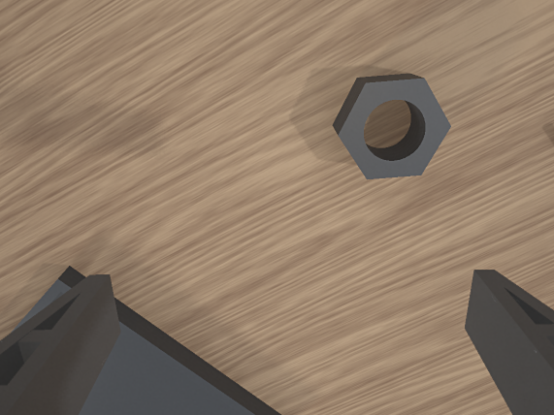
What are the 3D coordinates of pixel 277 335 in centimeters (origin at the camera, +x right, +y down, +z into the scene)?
(0.0, 6.7, 23.5)

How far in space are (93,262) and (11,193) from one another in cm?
4.8

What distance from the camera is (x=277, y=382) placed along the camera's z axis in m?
0.247

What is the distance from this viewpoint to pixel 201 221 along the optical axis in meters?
0.210

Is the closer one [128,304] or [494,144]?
[494,144]

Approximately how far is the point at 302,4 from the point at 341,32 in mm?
19

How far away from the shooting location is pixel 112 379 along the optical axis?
0.794ft

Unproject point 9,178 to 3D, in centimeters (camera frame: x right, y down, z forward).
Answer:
(-12.1, -1.3, 20.3)

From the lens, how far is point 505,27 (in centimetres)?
17.8

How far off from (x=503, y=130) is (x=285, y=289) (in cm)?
12.5

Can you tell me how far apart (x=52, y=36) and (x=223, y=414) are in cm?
20.7

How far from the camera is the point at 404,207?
0.681ft

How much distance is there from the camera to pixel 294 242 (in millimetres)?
215

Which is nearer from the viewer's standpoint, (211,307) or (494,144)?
(494,144)

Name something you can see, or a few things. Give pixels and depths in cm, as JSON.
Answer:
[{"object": "nut", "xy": [416, 137], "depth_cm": 18.2}]

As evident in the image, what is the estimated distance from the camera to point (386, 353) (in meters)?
0.239

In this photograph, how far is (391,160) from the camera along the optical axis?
0.178 meters
